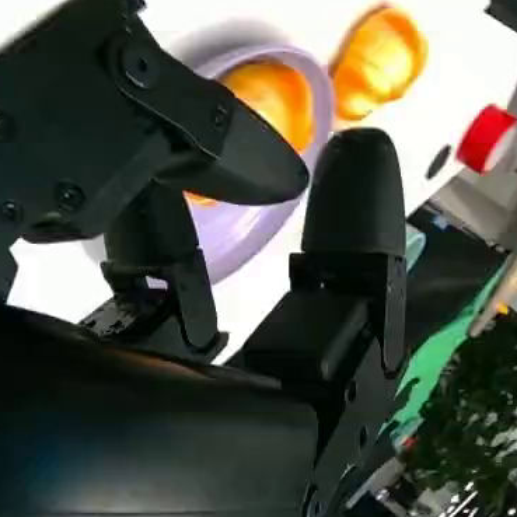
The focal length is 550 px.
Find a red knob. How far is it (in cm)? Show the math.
Pixel: (485, 138)
Opposite edges: (468, 167), (506, 109)
Apparent size = √((506 − 468)² + (167 − 109)²) = 69 px
True size ≈ 9.4 cm
Depth = focal length × true size / apparent size = 550 × 9.4 / 69 = 74.9 cm
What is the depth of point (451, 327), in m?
1.163
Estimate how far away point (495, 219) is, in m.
2.183
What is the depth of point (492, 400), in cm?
361.2
